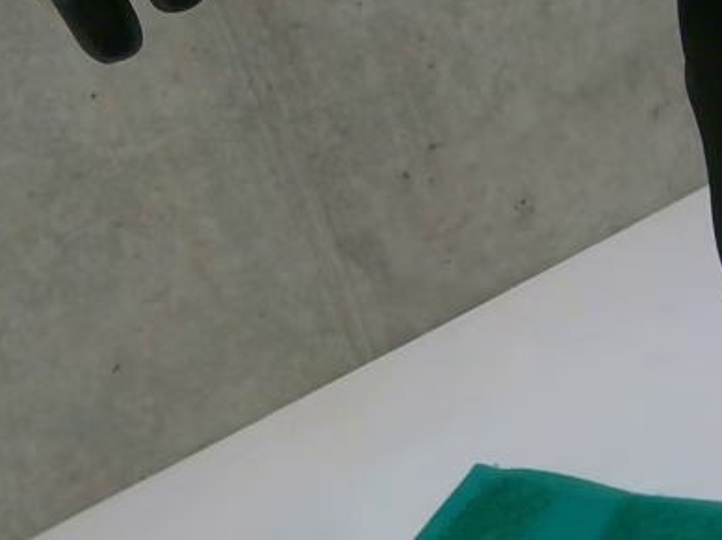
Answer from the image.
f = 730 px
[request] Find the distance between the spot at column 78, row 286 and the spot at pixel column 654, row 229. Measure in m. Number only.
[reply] 0.573
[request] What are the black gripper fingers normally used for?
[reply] Grasping and holding objects
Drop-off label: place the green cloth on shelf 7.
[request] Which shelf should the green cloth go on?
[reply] The green cloth should go on shelf 7.
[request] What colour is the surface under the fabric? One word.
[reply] White
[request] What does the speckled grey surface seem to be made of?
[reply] Concrete
